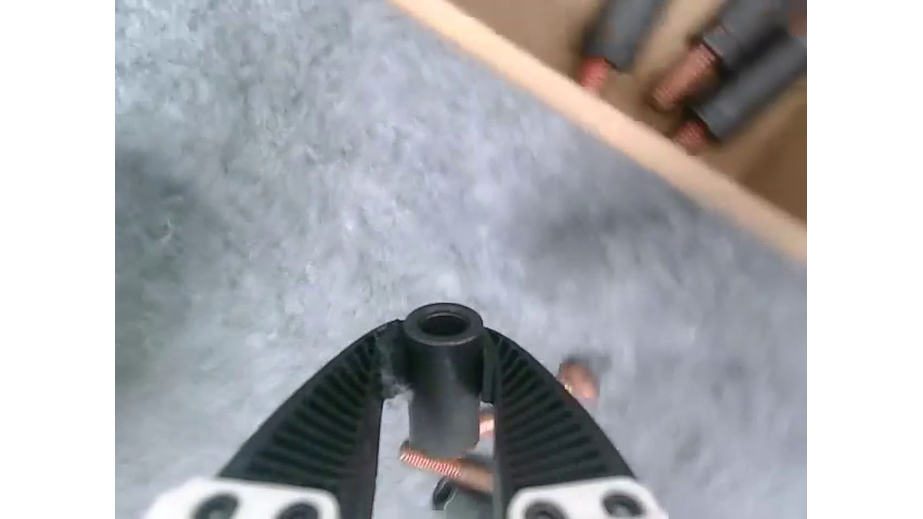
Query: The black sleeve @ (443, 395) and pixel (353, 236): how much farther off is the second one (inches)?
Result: 2.4 in
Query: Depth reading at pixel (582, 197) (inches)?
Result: 6.9 in
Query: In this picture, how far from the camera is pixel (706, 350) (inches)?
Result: 7.9 in
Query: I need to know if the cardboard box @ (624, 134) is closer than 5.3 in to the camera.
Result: yes
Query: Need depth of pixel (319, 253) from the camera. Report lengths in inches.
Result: 7.1 in
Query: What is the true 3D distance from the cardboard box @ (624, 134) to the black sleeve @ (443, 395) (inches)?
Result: 2.8 in
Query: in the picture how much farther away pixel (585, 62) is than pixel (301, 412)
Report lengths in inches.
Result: 2.4 in
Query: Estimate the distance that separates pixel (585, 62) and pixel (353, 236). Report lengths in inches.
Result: 3.8 in
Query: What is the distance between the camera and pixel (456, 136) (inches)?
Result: 6.5 in
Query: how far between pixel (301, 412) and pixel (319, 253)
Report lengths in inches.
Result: 3.7 in
